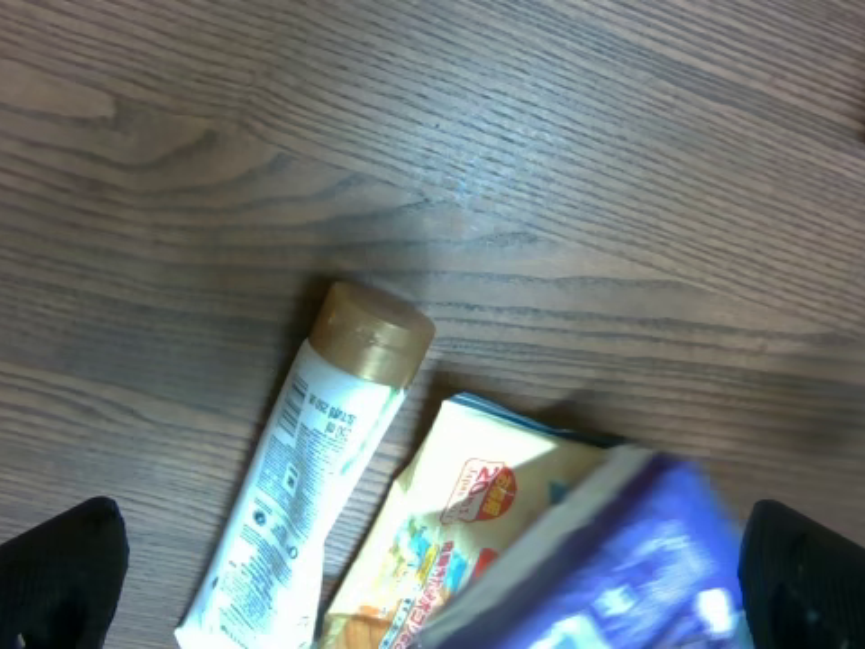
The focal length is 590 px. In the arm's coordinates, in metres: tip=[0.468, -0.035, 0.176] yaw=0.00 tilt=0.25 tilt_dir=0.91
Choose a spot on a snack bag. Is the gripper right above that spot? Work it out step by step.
Snack bag: pixel (496, 467)
Going straight down, the gripper lands at: (366, 322)
Offset right in the picture ≈ 0.063 m
Offset up in the picture ≈ -0.080 m
Picture right, in the arm's axes = (cos(yaw), sin(yaw)) = (cos(0.00), sin(0.00)) = (1.000, 0.000)
Picture up, in the arm's axes = (-sin(yaw), cos(yaw)) = (0.000, 1.000)
Move = offset right · picture right + offset up · picture up = 0.063 · (1.000, 0.000) + (-0.080) · (0.000, 1.000) = (0.063, -0.080) m
Goal = tip + move = (0.468, -0.035) + (0.063, -0.080) = (0.531, -0.115) m
Length of the move = √(0.063² + (-0.080)²) = 0.102 m
Lined up (within 0.02 m)? 0.102 ≥ 0.02, so no
